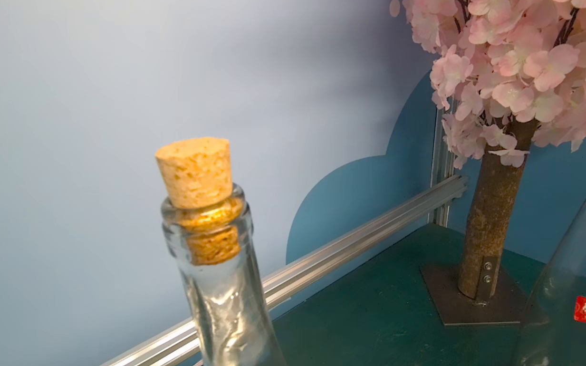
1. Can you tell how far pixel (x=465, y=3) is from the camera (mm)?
373mm.
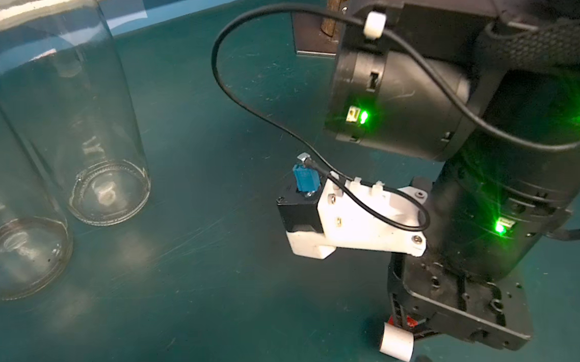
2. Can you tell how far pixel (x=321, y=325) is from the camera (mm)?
267mm.
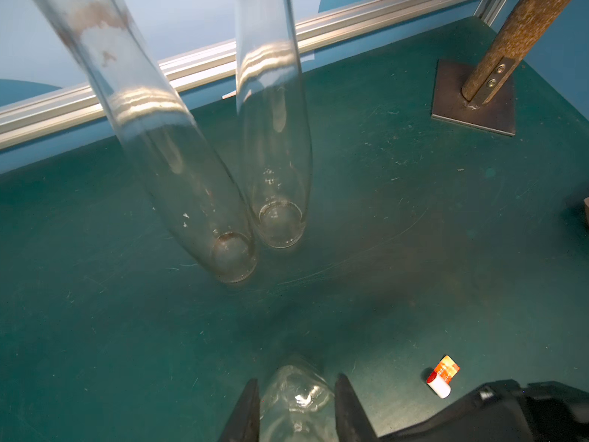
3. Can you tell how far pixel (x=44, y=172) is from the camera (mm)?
391mm.
